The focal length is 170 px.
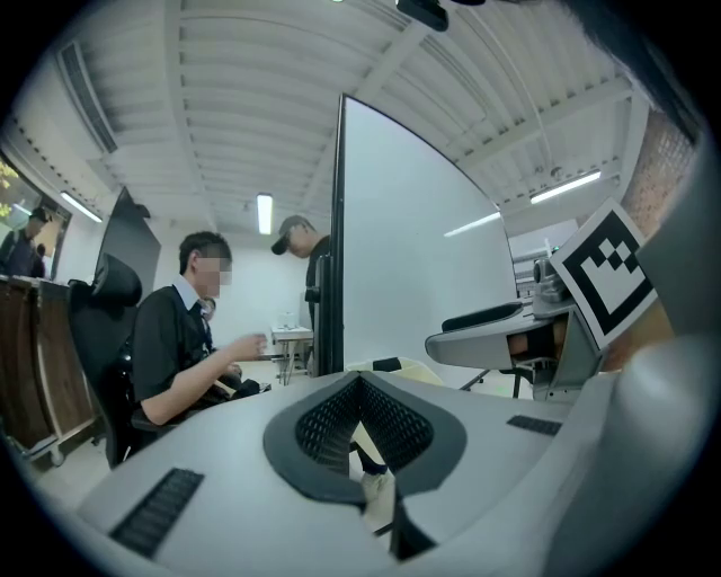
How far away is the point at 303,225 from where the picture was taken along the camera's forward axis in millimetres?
890
